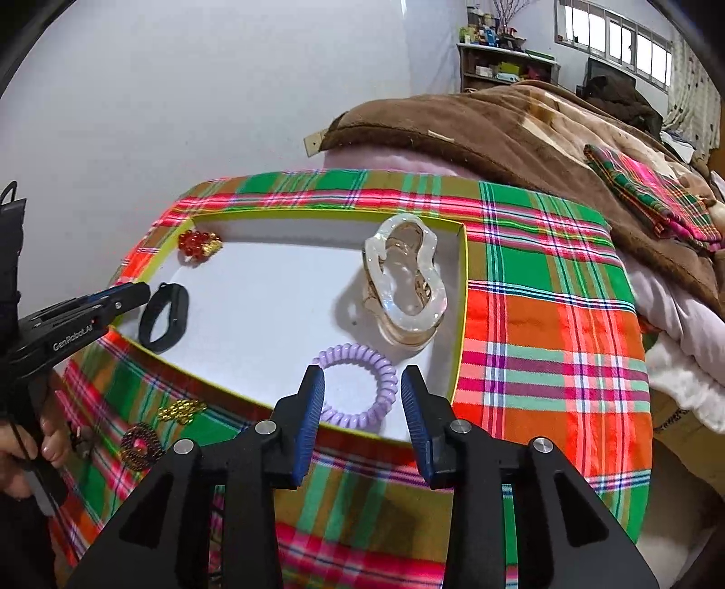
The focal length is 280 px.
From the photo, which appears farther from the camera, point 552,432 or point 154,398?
point 154,398

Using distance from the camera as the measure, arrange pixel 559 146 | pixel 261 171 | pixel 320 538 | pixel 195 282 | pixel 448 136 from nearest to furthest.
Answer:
pixel 320 538 < pixel 195 282 < pixel 448 136 < pixel 559 146 < pixel 261 171

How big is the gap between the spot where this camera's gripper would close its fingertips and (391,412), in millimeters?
31

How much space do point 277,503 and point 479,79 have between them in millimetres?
2415

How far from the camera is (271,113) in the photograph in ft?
2.651

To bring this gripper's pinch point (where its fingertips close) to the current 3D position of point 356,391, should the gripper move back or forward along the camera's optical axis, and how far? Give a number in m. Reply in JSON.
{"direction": "forward", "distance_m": 0.025}

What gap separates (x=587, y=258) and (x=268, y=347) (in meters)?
0.277

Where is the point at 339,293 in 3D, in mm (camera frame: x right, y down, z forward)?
(-16, -7, 199)

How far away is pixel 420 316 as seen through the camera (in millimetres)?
142

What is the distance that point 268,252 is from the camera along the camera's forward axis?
240mm

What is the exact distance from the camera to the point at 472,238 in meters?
0.221

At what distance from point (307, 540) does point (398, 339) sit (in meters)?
0.128

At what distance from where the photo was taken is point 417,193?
267 mm

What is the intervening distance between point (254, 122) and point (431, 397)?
104.5 cm

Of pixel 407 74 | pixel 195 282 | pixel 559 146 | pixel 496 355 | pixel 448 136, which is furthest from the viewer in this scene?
pixel 407 74

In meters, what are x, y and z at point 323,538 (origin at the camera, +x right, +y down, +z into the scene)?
(-0.020, 0.124, 0.107)

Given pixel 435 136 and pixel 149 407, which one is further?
pixel 435 136

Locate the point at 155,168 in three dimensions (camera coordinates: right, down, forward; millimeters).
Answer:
(-626, -414, 602)

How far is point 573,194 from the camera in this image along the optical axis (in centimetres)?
32.1

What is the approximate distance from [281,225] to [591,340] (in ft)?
0.875

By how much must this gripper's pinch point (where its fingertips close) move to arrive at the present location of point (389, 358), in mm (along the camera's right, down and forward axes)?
(16, -4, 35)

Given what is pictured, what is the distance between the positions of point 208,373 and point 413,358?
14.2 centimetres

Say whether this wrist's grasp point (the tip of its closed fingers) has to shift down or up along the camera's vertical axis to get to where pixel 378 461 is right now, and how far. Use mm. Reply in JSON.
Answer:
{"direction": "down", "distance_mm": 47}

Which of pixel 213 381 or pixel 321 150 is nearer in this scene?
pixel 213 381

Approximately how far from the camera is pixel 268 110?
0.791 meters

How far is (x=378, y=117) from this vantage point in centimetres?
37.4

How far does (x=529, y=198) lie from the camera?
0.244 metres
